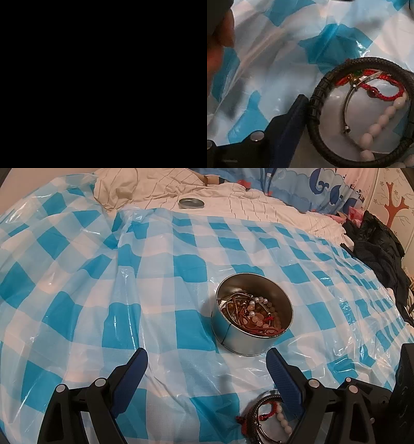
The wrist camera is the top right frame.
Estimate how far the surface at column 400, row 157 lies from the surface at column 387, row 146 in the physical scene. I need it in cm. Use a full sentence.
From the surface at column 387, row 146 to the surface at column 400, row 157 it is 1.2 centimetres.

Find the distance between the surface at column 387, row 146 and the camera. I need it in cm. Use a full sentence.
The distance from the camera to the surface at column 387, row 146 is 11.2 centimetres.

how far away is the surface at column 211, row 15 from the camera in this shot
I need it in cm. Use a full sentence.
The picture puts the surface at column 211, row 15 at a depth of 9.1 centimetres.

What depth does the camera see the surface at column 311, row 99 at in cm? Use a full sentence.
The range from the camera to the surface at column 311, row 99 is 12.5 centimetres.

